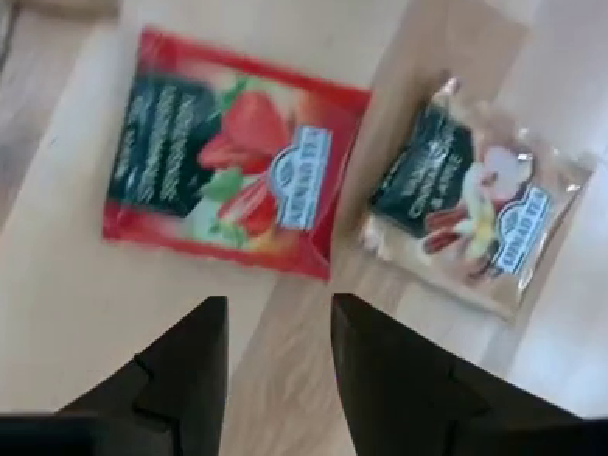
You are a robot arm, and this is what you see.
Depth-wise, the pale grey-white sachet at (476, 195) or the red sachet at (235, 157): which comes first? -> the red sachet
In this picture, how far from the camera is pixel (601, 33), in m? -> 0.203m
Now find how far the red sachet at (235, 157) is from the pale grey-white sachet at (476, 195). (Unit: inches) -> 3.6in
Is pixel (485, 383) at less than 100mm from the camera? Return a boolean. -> true
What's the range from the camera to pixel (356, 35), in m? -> 0.170m
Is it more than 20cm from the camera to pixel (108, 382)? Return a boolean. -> false
